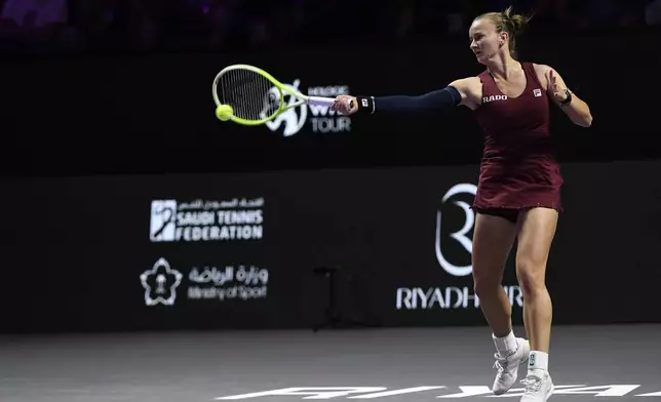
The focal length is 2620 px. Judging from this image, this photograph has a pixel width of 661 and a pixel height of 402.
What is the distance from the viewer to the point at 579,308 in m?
23.4

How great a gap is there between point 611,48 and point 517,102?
487 inches

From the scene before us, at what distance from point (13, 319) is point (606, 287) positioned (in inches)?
252

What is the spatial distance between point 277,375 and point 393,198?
29.9 ft

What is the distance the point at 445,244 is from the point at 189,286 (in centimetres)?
277

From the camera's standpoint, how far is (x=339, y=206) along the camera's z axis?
81.1 feet

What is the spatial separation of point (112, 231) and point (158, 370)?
9.48 m

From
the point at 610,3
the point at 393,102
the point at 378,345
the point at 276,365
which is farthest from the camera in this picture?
the point at 610,3

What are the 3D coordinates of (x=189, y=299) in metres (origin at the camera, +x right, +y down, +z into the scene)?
(-1.36, 0.95, 25.27)

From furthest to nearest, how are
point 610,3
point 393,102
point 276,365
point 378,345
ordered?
point 610,3, point 378,345, point 276,365, point 393,102

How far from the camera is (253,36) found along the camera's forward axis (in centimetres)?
2575

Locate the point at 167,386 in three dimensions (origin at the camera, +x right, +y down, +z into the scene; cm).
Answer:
(-89, 101, 1427)

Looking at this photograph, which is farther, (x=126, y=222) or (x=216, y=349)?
(x=126, y=222)

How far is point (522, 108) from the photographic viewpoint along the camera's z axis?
1116cm

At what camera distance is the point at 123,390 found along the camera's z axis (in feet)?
45.8

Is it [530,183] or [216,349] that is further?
[216,349]

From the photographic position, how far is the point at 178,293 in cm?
2530

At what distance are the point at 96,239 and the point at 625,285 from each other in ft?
18.8

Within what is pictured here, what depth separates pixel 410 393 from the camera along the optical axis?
12852 millimetres

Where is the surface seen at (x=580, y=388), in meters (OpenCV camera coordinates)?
(1.23, 0.92, 12.88)

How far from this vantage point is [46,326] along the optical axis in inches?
1025

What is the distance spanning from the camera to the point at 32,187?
2622 cm

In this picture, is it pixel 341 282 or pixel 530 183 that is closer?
pixel 530 183
